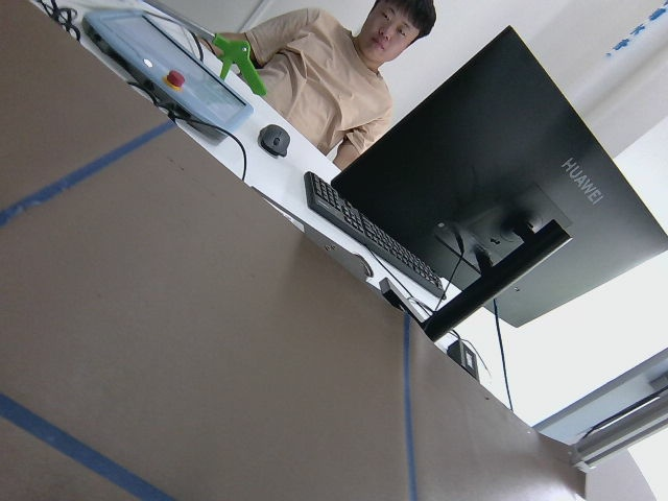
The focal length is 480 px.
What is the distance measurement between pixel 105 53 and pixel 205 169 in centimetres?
38.3

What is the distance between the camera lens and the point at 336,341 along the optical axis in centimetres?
52.0

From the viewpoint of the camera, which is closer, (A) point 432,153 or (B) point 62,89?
(B) point 62,89

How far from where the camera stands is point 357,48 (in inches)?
63.34

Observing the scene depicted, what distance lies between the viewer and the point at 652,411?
0.718 m

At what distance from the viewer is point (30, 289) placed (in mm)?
301

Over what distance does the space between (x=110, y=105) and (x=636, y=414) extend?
838 millimetres

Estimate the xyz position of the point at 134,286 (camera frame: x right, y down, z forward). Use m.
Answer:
(-0.152, 0.028, 0.364)

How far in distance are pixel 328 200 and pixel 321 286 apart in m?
0.480

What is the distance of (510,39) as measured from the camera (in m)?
0.586

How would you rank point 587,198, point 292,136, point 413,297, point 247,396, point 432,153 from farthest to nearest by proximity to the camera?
point 292,136 > point 413,297 > point 587,198 > point 432,153 > point 247,396

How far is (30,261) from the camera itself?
314 mm

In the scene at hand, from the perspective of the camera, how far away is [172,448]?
0.300 meters

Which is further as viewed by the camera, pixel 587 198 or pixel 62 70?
pixel 587 198

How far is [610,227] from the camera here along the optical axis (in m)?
0.783

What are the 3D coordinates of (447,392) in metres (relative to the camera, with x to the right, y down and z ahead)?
(0.147, 0.189, 0.632)

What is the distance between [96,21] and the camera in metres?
0.784

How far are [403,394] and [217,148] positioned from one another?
534 mm

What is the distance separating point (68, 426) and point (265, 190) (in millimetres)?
657

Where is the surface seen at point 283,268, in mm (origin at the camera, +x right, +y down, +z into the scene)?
(-58, 22, 539)

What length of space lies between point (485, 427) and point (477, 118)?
41.7 cm

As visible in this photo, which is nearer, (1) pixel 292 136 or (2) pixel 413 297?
(2) pixel 413 297

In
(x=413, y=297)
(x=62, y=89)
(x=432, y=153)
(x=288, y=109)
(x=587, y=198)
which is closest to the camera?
(x=62, y=89)
